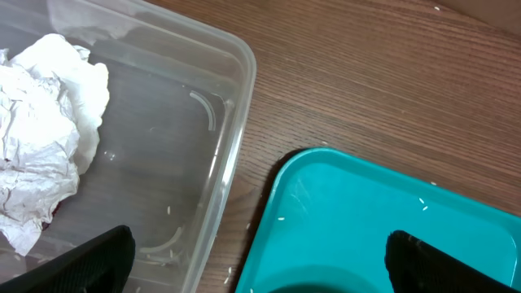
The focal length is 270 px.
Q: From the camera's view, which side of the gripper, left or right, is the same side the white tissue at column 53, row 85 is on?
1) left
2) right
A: 1)
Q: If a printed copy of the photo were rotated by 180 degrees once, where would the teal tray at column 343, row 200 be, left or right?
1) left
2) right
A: 1)
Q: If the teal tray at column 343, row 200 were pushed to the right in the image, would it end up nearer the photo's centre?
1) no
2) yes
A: 1)
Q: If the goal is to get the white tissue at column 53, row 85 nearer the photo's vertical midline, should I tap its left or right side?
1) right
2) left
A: 2)
